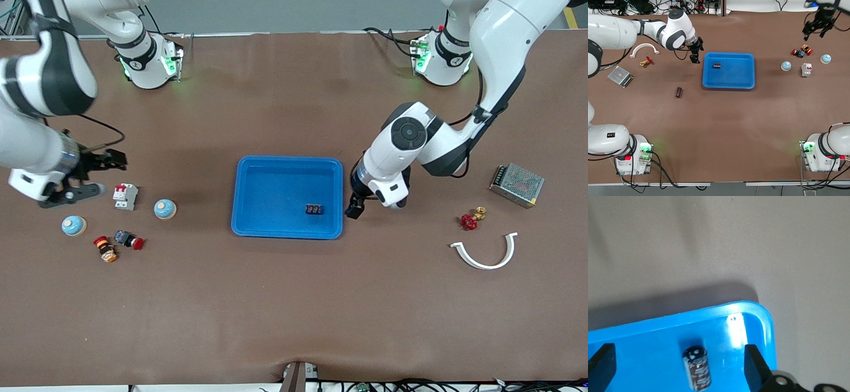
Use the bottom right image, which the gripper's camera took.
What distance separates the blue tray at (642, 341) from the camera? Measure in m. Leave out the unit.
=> 0.272
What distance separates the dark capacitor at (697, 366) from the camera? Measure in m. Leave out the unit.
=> 0.253
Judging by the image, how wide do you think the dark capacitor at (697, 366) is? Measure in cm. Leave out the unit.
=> 2.7
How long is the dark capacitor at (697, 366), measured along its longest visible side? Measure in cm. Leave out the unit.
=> 5.4
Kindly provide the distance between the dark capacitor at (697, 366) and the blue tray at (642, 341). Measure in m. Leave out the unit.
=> 0.075
